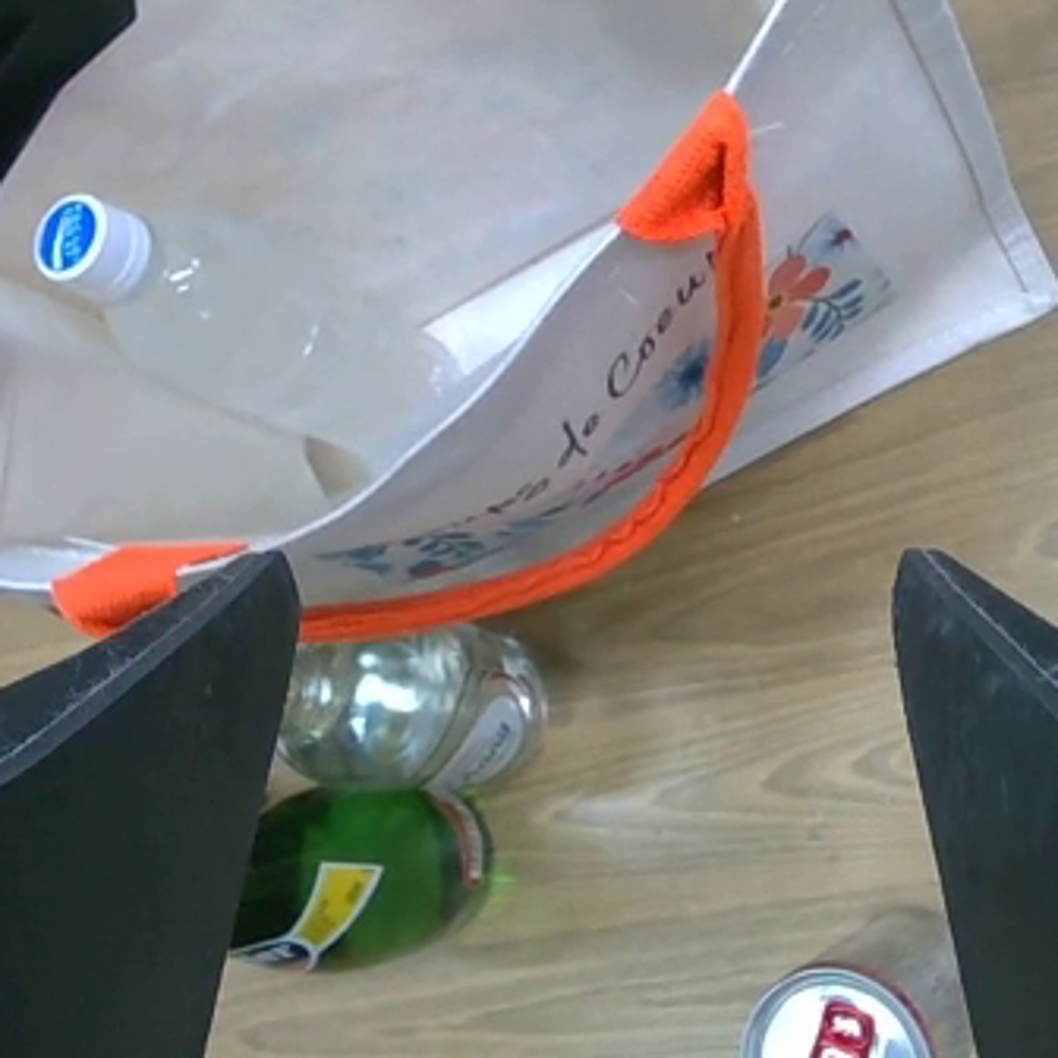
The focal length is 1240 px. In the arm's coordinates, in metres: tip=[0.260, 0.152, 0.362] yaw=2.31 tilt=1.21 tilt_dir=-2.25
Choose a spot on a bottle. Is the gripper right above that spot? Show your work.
Bottle: pixel (360, 873)
Where the gripper would land: (981, 740)
Gap right in the image ≈ -0.198 m
Gap up in the image ≈ -0.043 m
Image right, in the arm's axes = (cos(yaw), sin(yaw)) = (cos(2.31), sin(2.31)) = (-0.674, 0.739)
Image up, in the arm's axes = (-sin(yaw), cos(yaw)) = (-0.739, -0.674)
Move = gap right · image right + gap up · image up = -0.198 · (-0.674, 0.739) + (-0.043) · (-0.739, -0.674) = (0.165, -0.117) m
New position = tip + move = (0.260, 0.152) + (0.165, -0.117) = (0.425, 0.035) m
Length of the move = √(0.165² + (-0.117)²) = 0.202 m
Lined up (within 0.02 m)? 0.202 ≥ 0.02, so no
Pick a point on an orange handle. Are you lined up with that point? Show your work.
Orange handle: pixel (697, 196)
Where the gripper would land: (981, 740)
Gap right in the image ≈ -0.021 m
Gap up in the image ≈ 0.109 m
Image right, in the arm's axes = (cos(yaw), sin(yaw)) = (cos(2.31), sin(2.31)) = (-0.674, 0.739)
Image up, in the arm's axes = (-sin(yaw), cos(yaw)) = (-0.739, -0.674)
Move = gap right · image right + gap up · image up = -0.021 · (-0.674, 0.739) + 0.109 · (-0.739, -0.674) = (-0.066, -0.089) m
New position = tip + move = (0.260, 0.152) + (-0.066, -0.089) = (0.194, 0.063) m
Length of the move = √((-0.066)² + (-0.089)²) = 0.111 m
Lined up (within 0.02 m)? 0.111 ≥ 0.02, so no
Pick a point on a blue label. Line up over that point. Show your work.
Blue label: pixel (67, 240)
Where the gripper would land: (981, 740)
Gap right in the image ≈ -0.238 m
Gap up in the image ≈ 0.150 m
Image right, in the arm's axes = (cos(yaw), sin(yaw)) = (cos(2.31), sin(2.31)) = (-0.674, 0.739)
Image up, in the arm's axes = (-sin(yaw), cos(yaw)) = (-0.739, -0.674)
Move = gap right · image right + gap up · image up = -0.238 · (-0.674, 0.739) + 0.150 · (-0.739, -0.674) = (0.050, -0.277) m
New position = tip + move = (0.260, 0.152) + (0.050, -0.277) = (0.310, -0.125) m
Length of the move = √(0.050² + (-0.277)²) = 0.281 m
Lined up before the move (within 0.02 m)? 0.281 ≥ 0.02, so no
